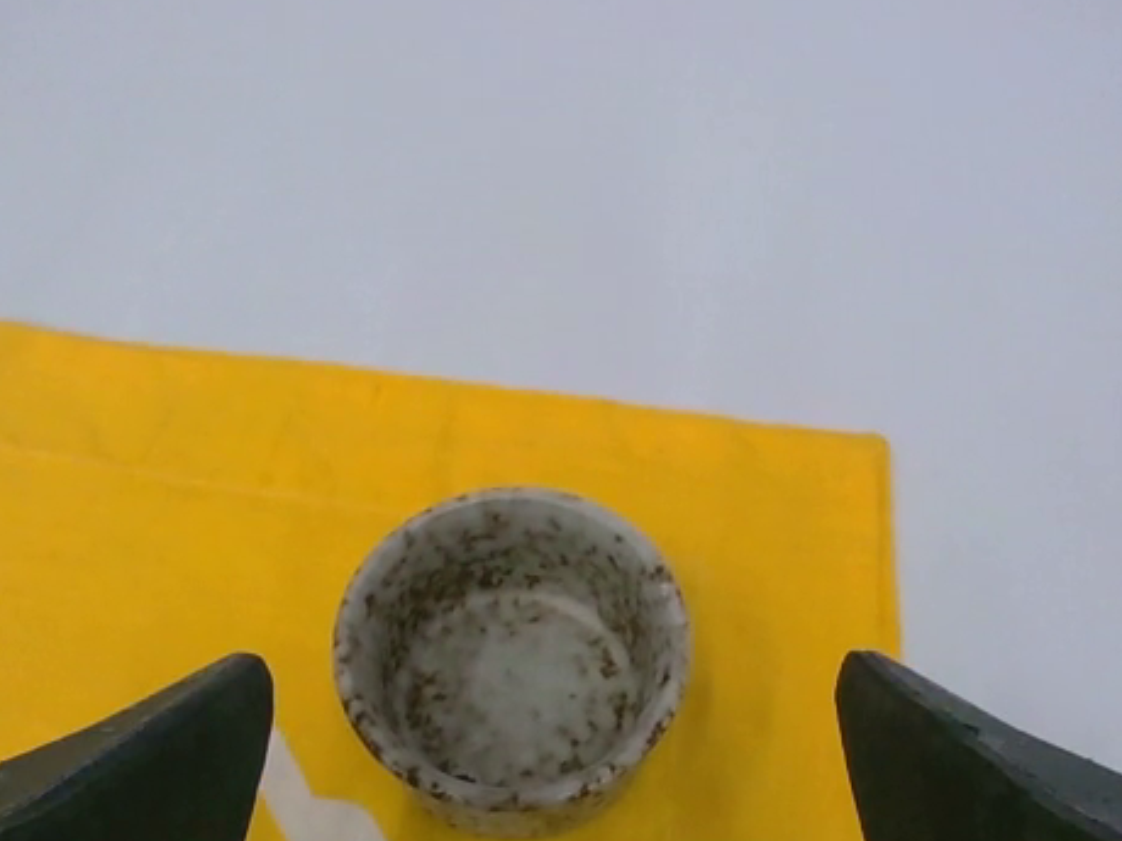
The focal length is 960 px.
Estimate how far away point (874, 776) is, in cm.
13.6
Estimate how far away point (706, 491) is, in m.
0.259
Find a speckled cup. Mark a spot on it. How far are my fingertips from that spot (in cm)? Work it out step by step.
Where the fingertips would meet: pixel (553, 684), depth ~ 14.9 cm
Speckled cup: pixel (510, 656), depth ~ 22.8 cm
Forward = object depth - fingertip depth = 22.8 - 14.9 = 7.9 cm
Right of the fingertips ~ -1.2 cm
Down from the fingertips ~ 0.4 cm
Straight-line distance = sqrt(forward**2 + right**2 + down**2) = sqrt(7.9**2 + (-1.2)**2 + 0.4**2) = 8.0 cm
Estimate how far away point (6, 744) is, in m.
0.216
